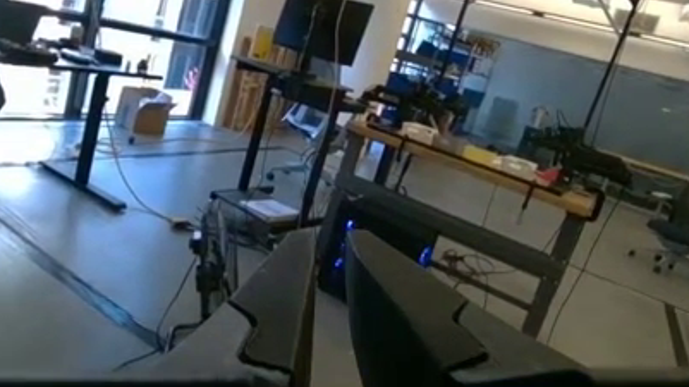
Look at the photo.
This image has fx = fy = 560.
Q1. how far away is the point at [90, 308] from the camera in this shot
Report lengths in centimeters.
A1. 207

Q2. The point at [329, 128] is how far from the camera, in centimeters?
A2. 327

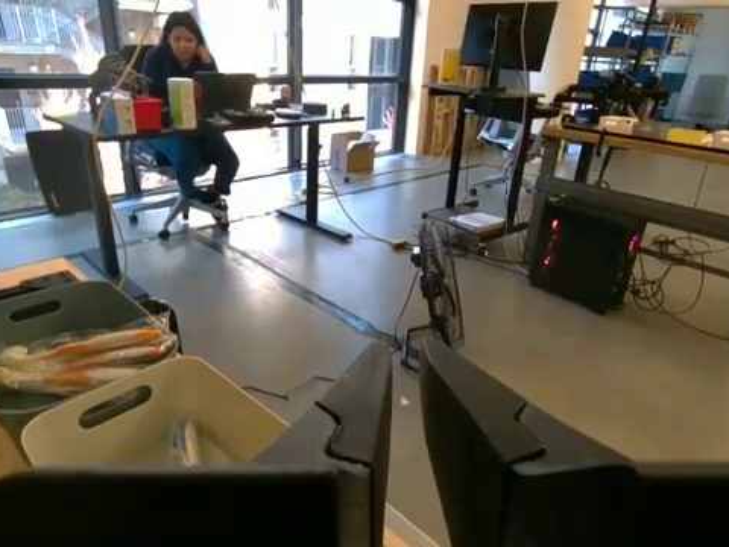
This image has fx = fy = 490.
Q3. how far away is the point at [233, 105] from the camera in this shot
Report lengths in centimeters.
A3. 252

Q4. The point at [549, 245] is how far from the camera, in centimeters?
A4. 270

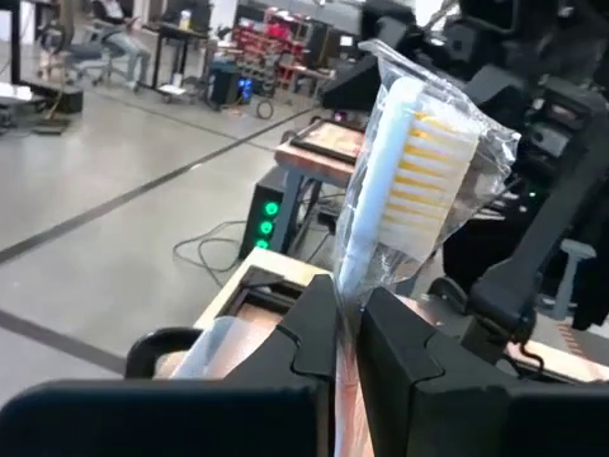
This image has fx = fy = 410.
Q5. how far away is the point at [490, 277] from the camera in this shot
Report lengths in centimeters.
A5. 57

Q6. The point at [86, 150] is how far from the camera, in centimeters?
A6. 342

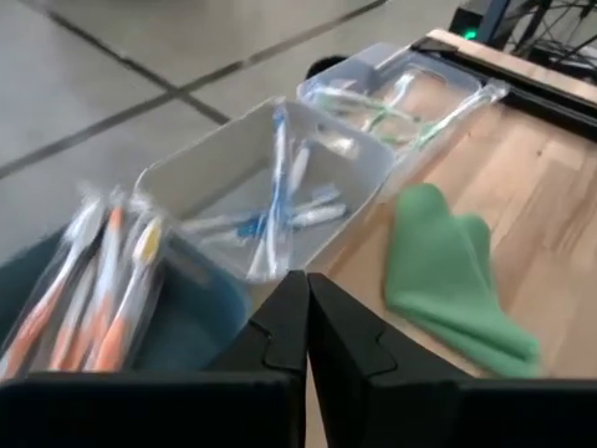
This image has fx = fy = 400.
Q7. how far away is the point at [236, 193] from the camera in this shot
Report lengths in centimeters.
A7. 40

Q8. The point at [433, 293] is how far from the camera, in centimeters?
A8. 35

